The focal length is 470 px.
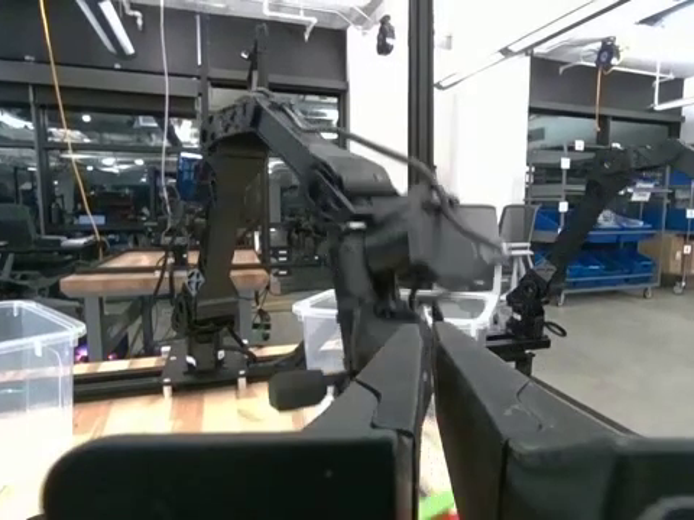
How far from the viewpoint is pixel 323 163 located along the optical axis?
417mm

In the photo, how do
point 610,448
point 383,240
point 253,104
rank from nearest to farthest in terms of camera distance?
point 610,448
point 383,240
point 253,104

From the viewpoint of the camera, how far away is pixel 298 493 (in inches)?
1.43

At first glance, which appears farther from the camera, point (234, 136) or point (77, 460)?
point (234, 136)

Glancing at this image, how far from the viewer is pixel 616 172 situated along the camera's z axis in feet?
2.37

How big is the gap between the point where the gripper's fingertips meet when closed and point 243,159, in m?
0.51

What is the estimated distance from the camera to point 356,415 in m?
0.06

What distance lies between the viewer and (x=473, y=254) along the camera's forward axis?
1.204 feet

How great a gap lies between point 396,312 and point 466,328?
17.7 centimetres

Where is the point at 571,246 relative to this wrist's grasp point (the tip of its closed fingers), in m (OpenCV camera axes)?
(0.379, -0.044, 0.688)

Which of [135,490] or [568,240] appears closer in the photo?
[135,490]

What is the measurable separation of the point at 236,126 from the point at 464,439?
1.677 ft

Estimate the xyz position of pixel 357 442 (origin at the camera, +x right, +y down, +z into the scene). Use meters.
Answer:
(0.001, 0.015, 0.037)

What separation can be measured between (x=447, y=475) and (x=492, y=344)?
16.34 inches

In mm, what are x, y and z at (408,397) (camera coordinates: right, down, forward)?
(9, 20, 68)

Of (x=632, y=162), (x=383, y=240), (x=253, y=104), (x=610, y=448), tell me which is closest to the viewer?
(x=610, y=448)

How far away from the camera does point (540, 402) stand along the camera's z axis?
6.5cm

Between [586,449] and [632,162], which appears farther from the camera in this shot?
[632,162]

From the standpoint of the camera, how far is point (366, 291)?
15.03 inches

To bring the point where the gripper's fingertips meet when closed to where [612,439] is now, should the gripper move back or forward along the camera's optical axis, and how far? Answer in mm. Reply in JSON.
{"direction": "back", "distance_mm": 71}

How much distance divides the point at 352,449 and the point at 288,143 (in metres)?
0.45

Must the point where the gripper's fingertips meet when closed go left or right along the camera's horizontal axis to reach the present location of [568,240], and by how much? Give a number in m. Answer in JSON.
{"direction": "right", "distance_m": 0.372}

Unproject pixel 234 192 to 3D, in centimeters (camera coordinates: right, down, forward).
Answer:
(-14.0, -8.5, 60.5)

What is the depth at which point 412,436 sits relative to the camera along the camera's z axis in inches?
2.34

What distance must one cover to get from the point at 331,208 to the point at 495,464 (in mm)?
356

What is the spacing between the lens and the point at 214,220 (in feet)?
2.04
